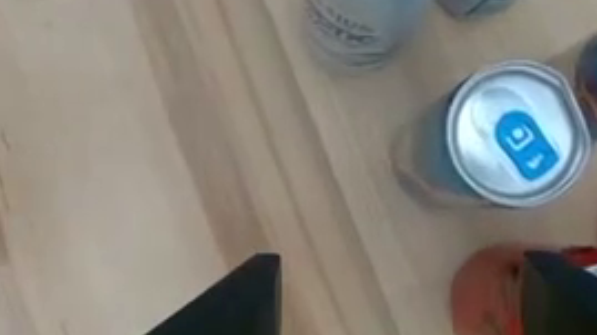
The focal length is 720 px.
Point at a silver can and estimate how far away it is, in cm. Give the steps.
Position in the image: (491, 151)
Endpoints: (491, 67), (491, 205)
Size in pixels = 205 − 67 = 138 px
True size ≈ 5.0 cm
Distance = focal length × true size / size in pixels = 720 × 5.0 / 138 = 26.1 cm
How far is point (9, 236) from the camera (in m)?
0.41
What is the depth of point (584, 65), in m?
0.32
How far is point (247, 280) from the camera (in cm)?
9.3
